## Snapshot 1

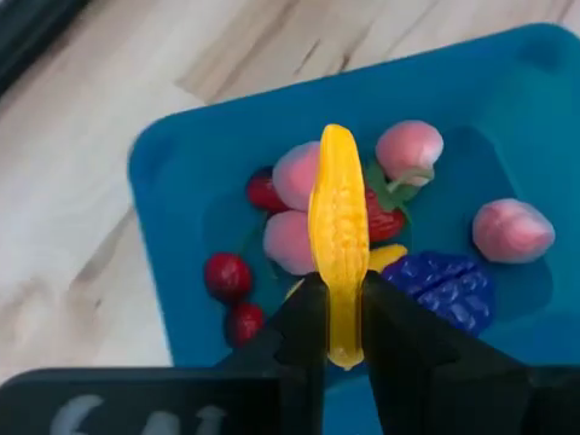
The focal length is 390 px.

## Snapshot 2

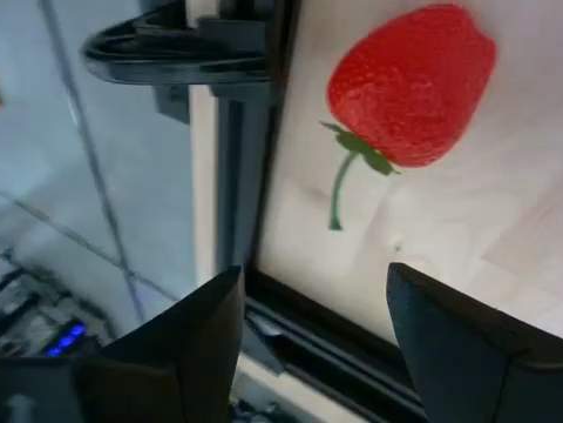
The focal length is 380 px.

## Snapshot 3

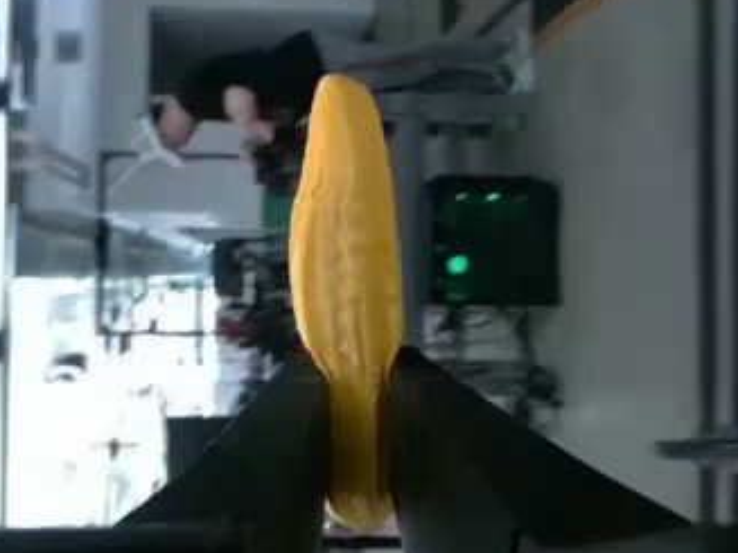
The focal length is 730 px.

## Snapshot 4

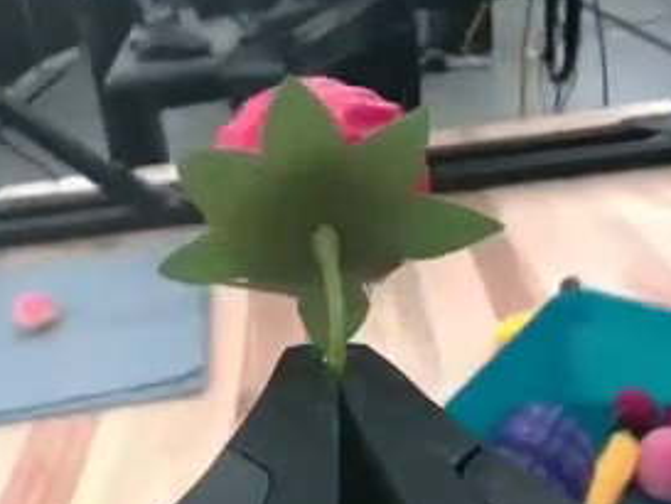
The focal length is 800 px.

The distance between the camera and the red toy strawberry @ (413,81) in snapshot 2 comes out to 94 mm.
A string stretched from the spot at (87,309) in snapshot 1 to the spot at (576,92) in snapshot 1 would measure 243 mm.
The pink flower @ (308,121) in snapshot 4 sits 103 mm from the camera.
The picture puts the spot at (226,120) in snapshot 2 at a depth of 147 mm.
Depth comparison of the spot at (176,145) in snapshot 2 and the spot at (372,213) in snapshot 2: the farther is the spot at (176,145) in snapshot 2.
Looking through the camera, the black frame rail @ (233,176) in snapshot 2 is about 171 mm away.
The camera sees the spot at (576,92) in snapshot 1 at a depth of 164 mm.
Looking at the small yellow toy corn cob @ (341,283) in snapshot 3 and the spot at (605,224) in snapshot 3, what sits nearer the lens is the small yellow toy corn cob @ (341,283) in snapshot 3.
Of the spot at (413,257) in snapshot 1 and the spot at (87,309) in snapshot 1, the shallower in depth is the spot at (413,257) in snapshot 1.
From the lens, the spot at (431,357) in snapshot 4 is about 528 mm away.
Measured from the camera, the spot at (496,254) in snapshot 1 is 180 mm away.
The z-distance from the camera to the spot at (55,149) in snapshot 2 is 2067 mm.
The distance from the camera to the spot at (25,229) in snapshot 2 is 3262 mm.
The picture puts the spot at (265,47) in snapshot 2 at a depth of 113 mm.
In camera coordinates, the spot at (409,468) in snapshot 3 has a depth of 91 mm.
